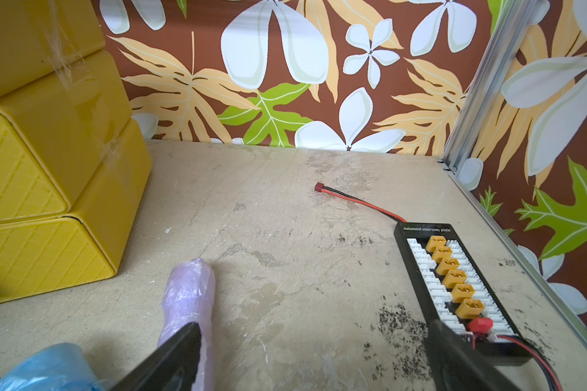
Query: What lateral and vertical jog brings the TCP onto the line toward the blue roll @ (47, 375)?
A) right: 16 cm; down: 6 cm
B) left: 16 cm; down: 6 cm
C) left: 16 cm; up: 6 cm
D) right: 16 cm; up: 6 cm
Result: B)
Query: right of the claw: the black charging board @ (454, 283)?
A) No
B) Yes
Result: B)
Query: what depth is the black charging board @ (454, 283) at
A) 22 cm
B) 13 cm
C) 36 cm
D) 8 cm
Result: A)
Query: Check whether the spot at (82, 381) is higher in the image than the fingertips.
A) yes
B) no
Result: B)
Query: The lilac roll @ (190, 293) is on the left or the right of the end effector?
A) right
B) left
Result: B)
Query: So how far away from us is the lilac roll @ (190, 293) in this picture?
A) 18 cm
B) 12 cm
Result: A)
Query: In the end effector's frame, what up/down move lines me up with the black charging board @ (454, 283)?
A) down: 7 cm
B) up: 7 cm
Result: A)
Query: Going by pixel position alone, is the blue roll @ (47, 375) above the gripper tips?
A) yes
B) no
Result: B)
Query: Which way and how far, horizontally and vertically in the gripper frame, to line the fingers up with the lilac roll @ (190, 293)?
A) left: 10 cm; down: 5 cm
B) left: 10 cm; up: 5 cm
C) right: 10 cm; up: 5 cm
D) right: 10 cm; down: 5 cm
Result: A)
